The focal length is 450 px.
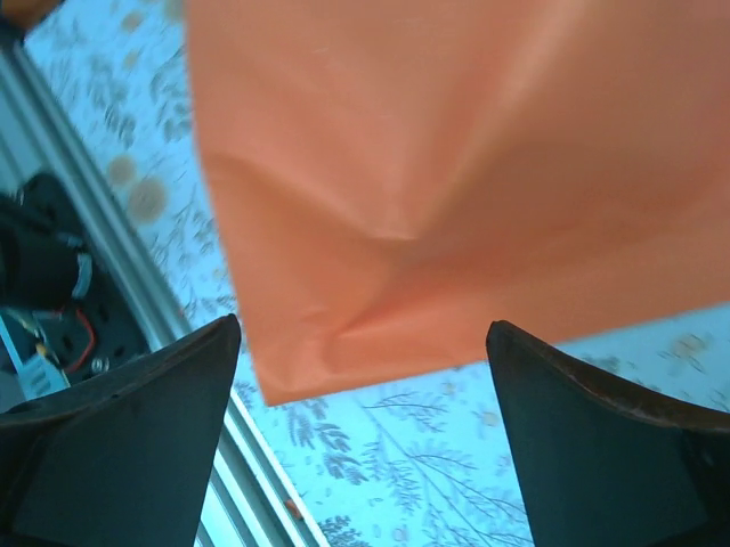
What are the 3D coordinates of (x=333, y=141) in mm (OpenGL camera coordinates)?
(-17, 67, -232)

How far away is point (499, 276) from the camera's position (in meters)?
0.278

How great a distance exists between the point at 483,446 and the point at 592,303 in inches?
4.48

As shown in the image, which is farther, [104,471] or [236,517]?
[236,517]

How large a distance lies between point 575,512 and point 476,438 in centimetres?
21.0

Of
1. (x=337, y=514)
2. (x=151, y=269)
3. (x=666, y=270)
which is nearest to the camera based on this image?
(x=666, y=270)

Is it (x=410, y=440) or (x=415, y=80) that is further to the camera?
(x=410, y=440)

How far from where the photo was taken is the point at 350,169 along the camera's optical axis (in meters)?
0.234

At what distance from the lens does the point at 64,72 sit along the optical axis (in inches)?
16.53

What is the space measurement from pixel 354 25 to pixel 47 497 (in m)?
0.213

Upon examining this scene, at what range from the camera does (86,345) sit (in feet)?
1.156

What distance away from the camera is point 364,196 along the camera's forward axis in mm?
237

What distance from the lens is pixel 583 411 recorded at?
0.277 ft

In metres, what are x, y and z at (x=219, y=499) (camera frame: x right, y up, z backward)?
(-0.107, -0.166, -0.323)

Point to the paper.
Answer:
(456, 160)

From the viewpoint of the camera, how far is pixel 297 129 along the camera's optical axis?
0.235 m

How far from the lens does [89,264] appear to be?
367 millimetres
